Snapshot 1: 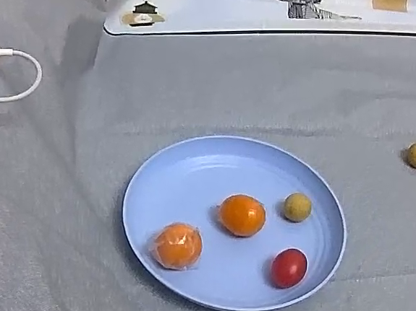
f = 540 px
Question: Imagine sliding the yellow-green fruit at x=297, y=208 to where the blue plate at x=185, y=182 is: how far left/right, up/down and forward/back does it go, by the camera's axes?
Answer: 10 centimetres left, 3 centimetres up and 3 centimetres forward

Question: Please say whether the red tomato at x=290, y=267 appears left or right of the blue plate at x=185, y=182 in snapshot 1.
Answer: Right

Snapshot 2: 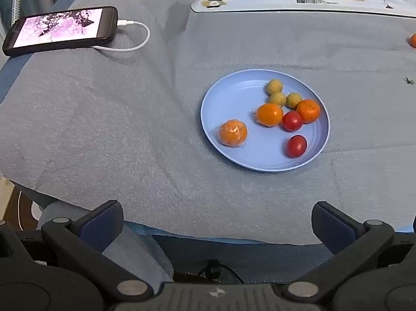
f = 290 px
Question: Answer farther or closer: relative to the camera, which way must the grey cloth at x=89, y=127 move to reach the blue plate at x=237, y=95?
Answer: Farther

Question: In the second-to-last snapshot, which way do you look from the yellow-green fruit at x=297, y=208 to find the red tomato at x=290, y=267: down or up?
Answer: Down

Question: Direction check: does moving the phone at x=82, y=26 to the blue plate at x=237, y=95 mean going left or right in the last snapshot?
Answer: Right

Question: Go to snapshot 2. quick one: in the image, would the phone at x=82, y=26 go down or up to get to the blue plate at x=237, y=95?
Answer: Down

